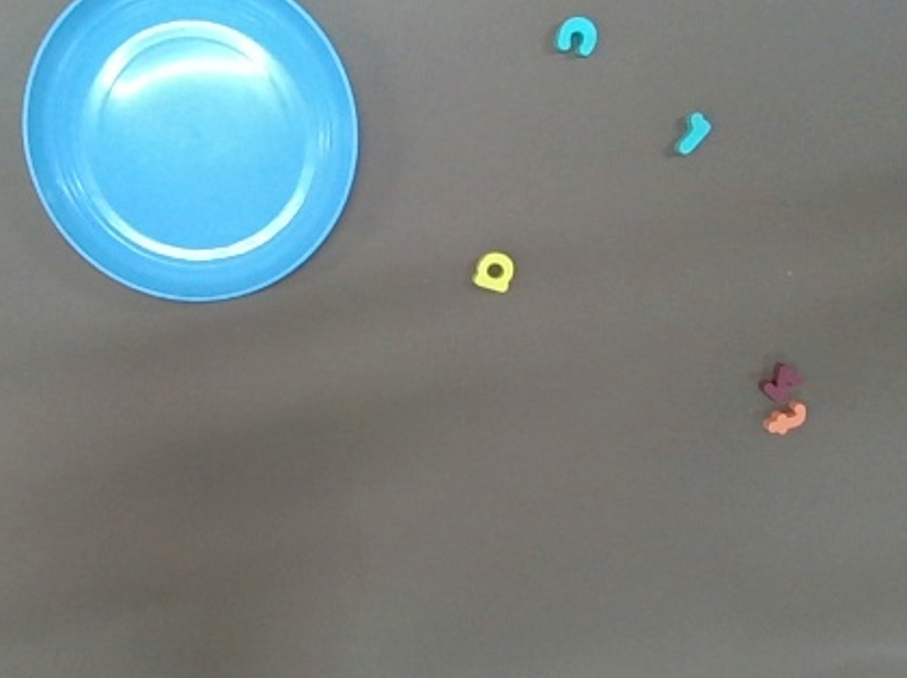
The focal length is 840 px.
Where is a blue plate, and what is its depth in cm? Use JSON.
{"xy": [190, 117], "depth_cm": 51.0}
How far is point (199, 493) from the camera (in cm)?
58.9
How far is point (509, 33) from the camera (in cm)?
52.2
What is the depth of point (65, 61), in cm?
48.8
